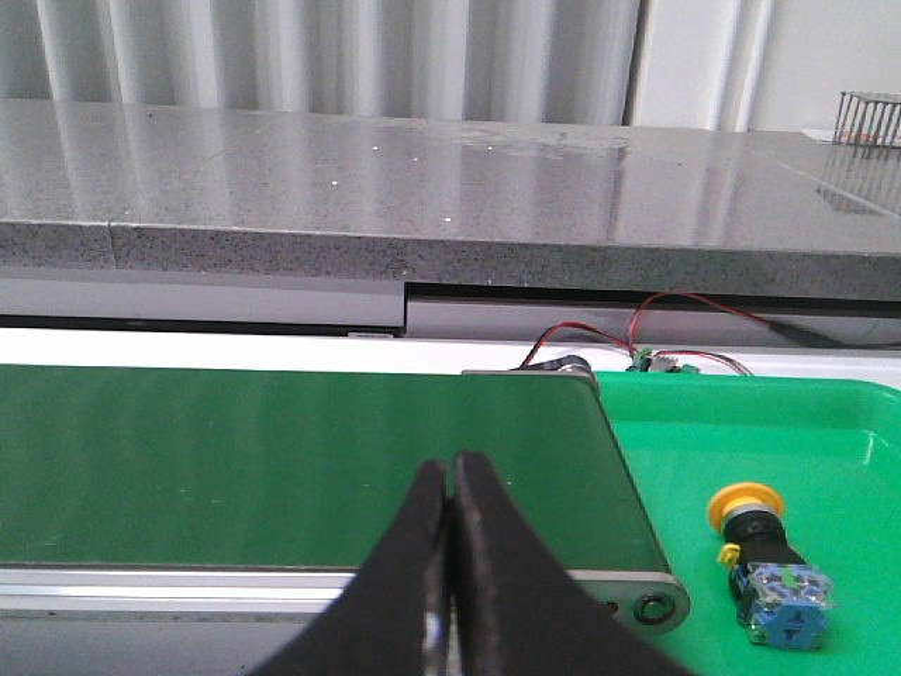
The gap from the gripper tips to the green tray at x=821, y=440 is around 17in.
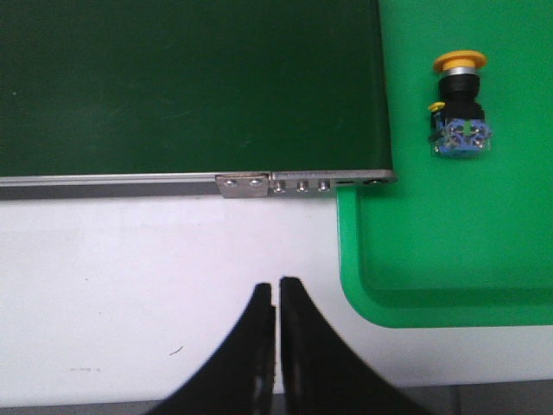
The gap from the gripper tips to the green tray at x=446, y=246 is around 9in.
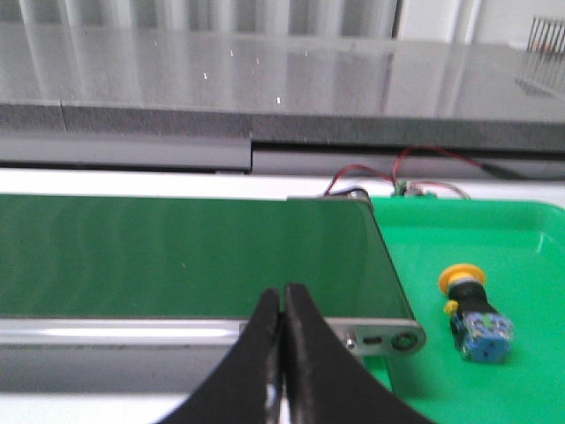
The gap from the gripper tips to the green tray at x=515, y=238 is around 17in.
